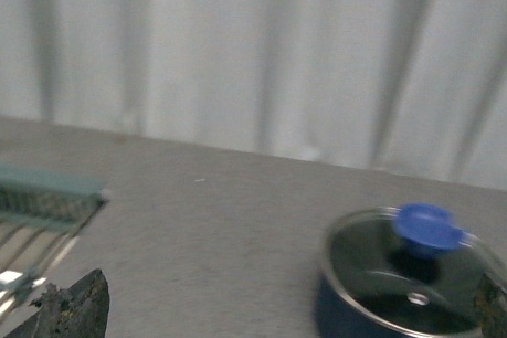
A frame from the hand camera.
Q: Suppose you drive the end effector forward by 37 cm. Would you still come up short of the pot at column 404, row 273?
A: no
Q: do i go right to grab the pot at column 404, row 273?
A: yes
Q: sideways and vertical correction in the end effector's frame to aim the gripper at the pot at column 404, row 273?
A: right: 13.4 cm; down: 18.6 cm
